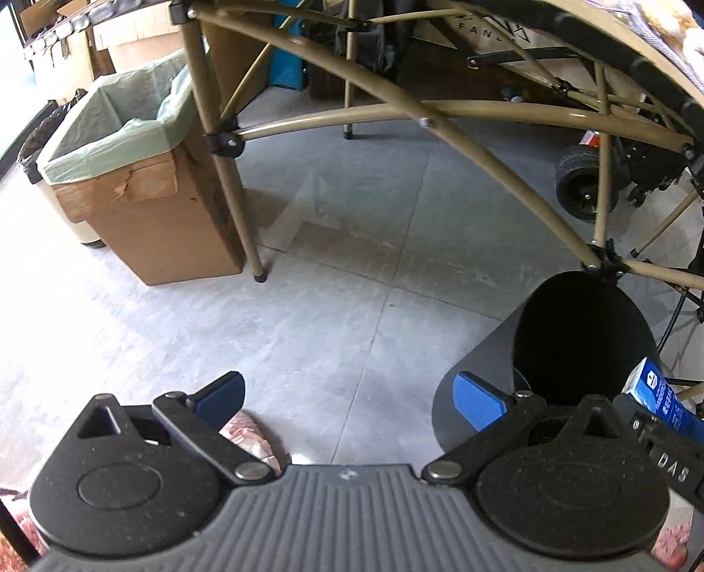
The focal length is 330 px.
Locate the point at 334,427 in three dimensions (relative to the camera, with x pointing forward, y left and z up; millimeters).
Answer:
(466, 26, -201)

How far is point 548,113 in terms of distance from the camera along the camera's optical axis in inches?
6.40

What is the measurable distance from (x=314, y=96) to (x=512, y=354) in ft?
2.821

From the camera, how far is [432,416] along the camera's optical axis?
1.524ft

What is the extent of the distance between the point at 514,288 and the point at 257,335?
0.478 m

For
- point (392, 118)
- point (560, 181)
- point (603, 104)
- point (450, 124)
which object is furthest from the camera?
point (560, 181)

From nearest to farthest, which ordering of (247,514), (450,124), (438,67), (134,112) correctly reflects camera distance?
(247,514), (450,124), (134,112), (438,67)

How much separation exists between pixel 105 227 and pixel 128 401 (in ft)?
0.983

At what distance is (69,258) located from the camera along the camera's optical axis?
1.894 ft

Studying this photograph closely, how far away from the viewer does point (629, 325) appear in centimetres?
27.2

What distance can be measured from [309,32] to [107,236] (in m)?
0.642

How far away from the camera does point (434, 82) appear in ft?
2.923

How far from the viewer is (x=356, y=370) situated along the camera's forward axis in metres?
0.506

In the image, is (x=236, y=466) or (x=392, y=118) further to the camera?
(x=392, y=118)

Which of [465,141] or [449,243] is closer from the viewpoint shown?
[465,141]

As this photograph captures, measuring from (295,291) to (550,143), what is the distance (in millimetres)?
877

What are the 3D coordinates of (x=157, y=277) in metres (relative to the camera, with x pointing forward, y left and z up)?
(0.531, 0.357, 0.031)

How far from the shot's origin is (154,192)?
32.6 centimetres

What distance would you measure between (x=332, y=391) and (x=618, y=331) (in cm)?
41.1

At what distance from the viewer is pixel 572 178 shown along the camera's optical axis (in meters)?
0.597

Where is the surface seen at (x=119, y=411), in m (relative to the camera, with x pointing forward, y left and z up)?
(0.072, 0.066, -0.033)

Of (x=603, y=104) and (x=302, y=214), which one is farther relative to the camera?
(x=302, y=214)

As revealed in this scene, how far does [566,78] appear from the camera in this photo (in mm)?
448
